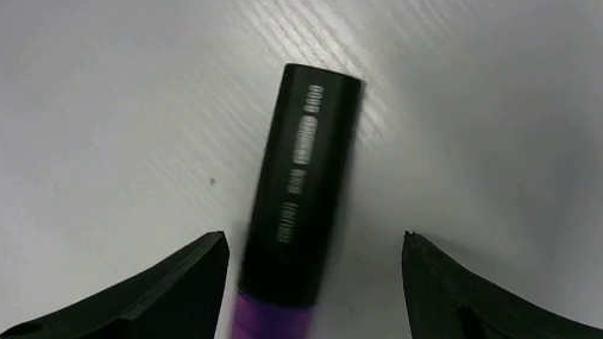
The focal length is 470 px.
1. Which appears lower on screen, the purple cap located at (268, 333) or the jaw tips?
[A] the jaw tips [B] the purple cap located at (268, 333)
[B] the purple cap located at (268, 333)
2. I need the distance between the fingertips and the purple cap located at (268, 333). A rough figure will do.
0.03 m
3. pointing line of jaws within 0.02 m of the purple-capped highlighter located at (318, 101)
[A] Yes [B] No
[B] No
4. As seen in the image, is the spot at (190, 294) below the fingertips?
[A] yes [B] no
[A] yes
